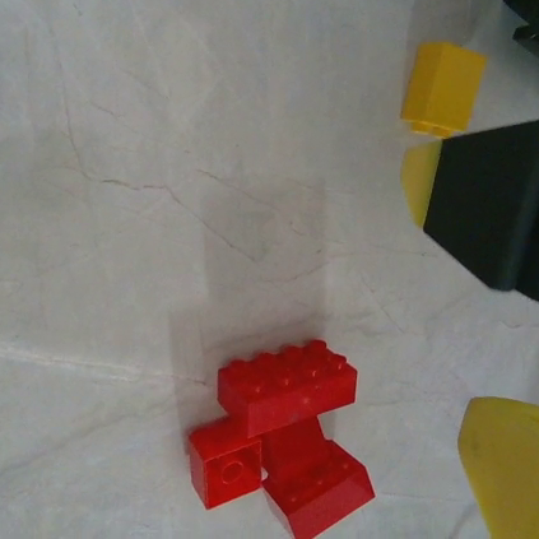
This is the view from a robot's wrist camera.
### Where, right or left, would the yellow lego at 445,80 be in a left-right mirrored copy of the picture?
Left.

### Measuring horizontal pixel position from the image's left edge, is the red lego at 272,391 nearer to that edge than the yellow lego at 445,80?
Yes.

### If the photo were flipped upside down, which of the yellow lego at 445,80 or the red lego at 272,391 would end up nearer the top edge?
The red lego.

